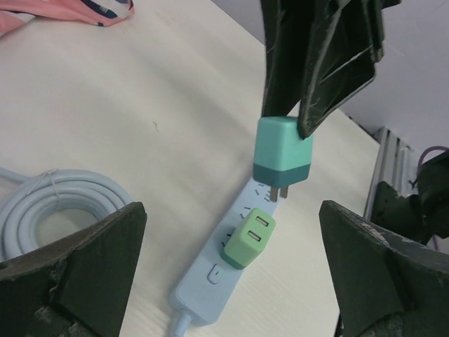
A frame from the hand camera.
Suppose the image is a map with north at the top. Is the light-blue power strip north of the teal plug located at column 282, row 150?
no

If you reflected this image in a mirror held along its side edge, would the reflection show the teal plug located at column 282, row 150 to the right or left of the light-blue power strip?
left

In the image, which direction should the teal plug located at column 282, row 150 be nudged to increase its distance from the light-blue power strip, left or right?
right

